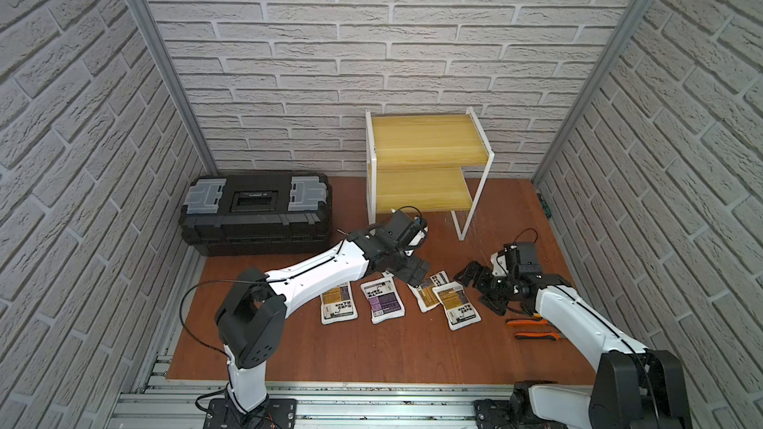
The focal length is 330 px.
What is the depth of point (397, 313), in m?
0.908
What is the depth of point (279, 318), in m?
0.455
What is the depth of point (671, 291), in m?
0.723
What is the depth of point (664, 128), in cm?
74.3
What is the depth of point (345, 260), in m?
0.569
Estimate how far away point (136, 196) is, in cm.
81.9
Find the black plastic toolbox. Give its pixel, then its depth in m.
(221, 214), 0.904 m
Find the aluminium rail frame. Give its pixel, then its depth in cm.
(419, 420), 76.5 cm
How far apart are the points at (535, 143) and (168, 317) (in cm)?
127.9
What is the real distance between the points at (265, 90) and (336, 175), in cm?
39.2
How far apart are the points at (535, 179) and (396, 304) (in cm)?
73.7
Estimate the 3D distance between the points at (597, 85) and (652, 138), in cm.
25.3
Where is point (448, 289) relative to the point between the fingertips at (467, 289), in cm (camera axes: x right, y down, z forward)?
-3.8, 1.1, 4.8
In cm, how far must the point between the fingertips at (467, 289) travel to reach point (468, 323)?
9.4
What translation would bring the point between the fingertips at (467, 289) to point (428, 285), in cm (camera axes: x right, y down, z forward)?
-9.0, 0.3, 6.6
